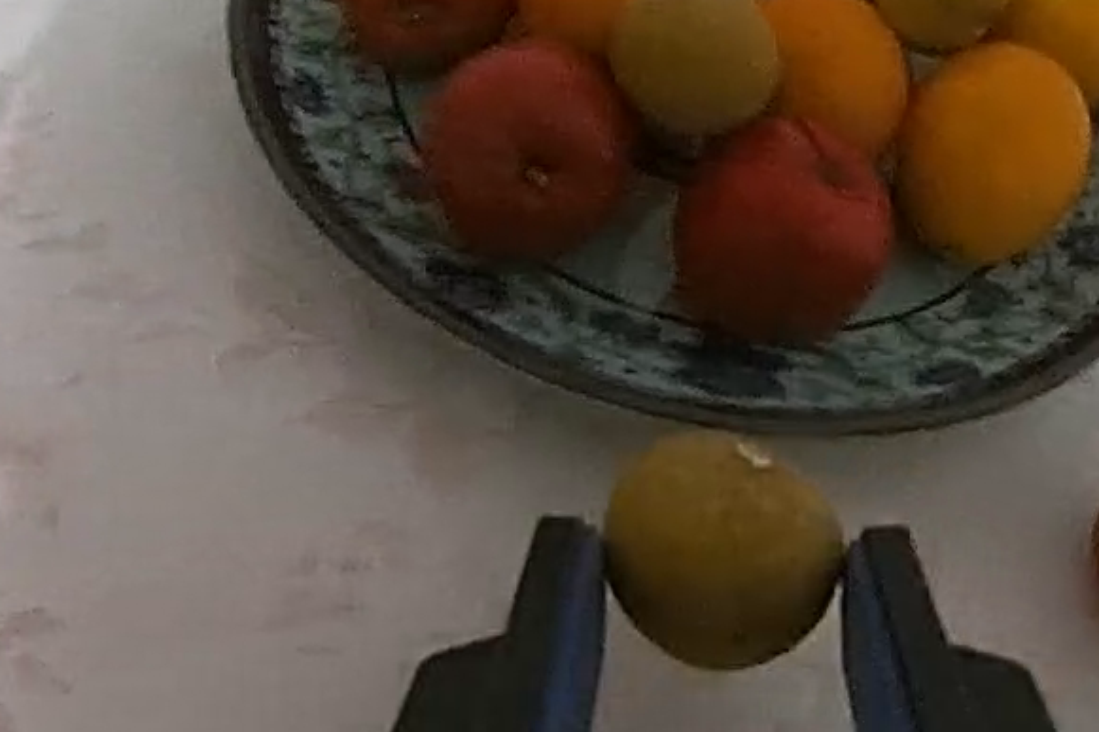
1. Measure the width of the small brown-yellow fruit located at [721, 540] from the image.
Somewhere near 0.026 m.
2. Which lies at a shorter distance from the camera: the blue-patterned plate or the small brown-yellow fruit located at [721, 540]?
That's the small brown-yellow fruit.
